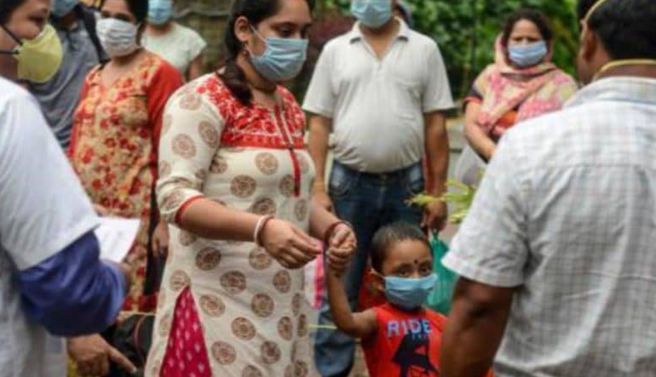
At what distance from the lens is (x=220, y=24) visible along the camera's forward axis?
15783mm

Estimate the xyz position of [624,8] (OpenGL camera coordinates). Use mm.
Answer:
(657, 399, -3380)

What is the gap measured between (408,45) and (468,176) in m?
0.86

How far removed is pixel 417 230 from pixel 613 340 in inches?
103

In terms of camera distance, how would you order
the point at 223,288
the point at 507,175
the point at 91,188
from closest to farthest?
1. the point at 507,175
2. the point at 223,288
3. the point at 91,188

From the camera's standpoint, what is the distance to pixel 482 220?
3.35 meters

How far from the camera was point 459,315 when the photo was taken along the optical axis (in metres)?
3.46

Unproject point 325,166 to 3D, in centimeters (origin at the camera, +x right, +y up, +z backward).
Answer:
(-2, 11, -789)

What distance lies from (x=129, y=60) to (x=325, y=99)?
1180mm

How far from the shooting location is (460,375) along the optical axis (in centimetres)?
352

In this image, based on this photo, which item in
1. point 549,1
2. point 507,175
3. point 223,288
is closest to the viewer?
point 507,175

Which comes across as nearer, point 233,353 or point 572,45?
point 233,353

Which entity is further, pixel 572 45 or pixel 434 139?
pixel 572 45

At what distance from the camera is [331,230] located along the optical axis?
5059 mm

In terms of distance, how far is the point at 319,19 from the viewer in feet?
49.0

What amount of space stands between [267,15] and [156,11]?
14.1ft

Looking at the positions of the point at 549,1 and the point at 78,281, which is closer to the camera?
the point at 78,281

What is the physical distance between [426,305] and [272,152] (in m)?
2.05

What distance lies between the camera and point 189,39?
9.40m

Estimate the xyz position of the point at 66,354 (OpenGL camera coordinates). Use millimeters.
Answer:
(-634, -402, -3683)

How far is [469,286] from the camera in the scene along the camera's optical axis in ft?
11.2

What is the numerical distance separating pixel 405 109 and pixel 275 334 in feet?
9.55

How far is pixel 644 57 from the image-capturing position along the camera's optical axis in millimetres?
3378
